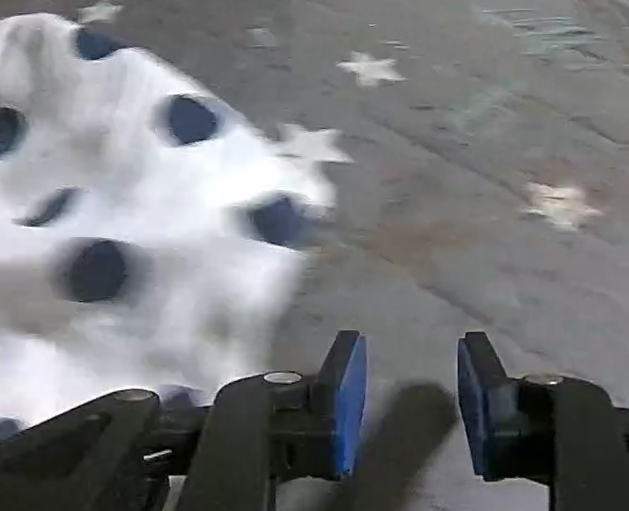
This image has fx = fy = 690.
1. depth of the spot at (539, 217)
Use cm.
21.3 cm from the camera.
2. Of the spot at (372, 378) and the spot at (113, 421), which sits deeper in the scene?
That would be the spot at (372, 378).
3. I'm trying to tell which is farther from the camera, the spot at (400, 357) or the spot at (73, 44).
It's the spot at (73, 44).
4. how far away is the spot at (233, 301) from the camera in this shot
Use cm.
17.3 cm or so.
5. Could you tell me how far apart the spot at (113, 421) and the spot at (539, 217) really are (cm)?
They're about 16.4 cm apart.
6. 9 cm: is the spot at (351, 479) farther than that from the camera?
Yes.
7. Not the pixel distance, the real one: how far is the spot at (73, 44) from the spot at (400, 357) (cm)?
Approximately 14.3 cm.
